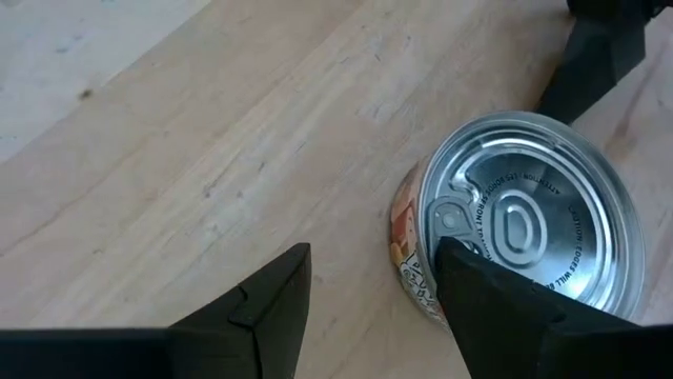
Question: Given the point at <140, 141> and the point at <435, 28>, return the one farther from the camera.
Answer: point at <435, 28>

Question: Tell me how far into the scene the point at <180, 299> sits, measured from the camera. Give it in cm. Digits only.
Answer: 11.0

Question: Depth estimate for the point at <108, 176>, please. Give it in cm. Digits only.
Answer: 11.3

Question: Is the point at <20, 312> at less than 20 cm from the camera? True or false?
Answer: True

Question: Find the depth of the point at <59, 180>. Give it in cm. Digits only.
Answer: 11.0

Question: What depth does the camera see the point at <403, 333> at? Give it in cm. Digits only.
Answer: 11.9

Question: In three-dimensional space, how far apart are the point at <20, 312> and the point at <180, 299>? Give it in cm. Digits only.
Answer: 4.7

